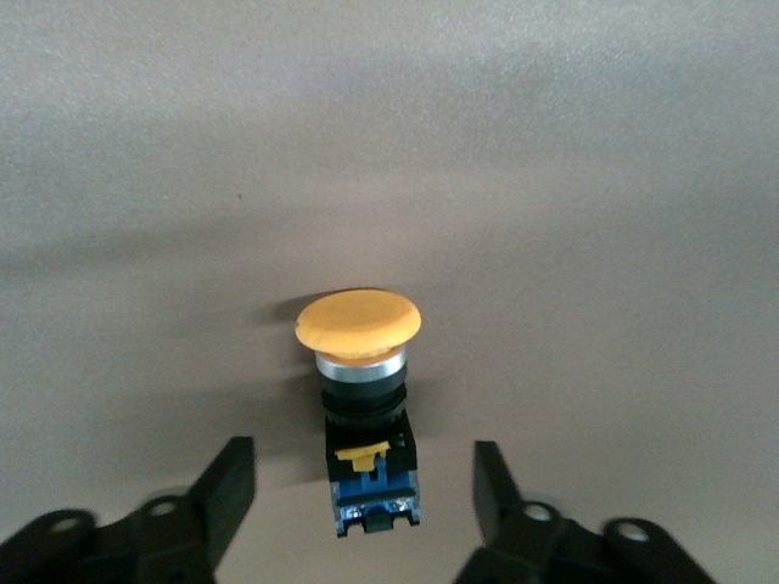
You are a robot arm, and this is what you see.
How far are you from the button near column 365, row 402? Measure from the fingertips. ~0.035 m.
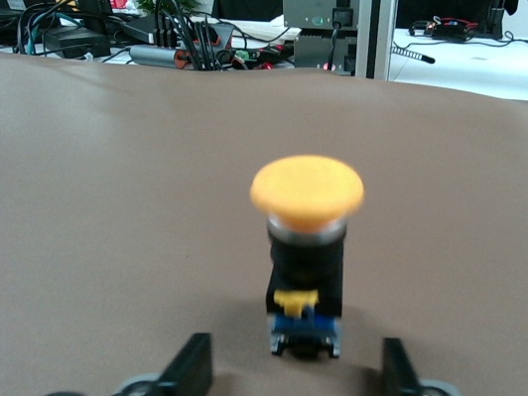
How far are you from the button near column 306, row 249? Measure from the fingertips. ~0.067 m.
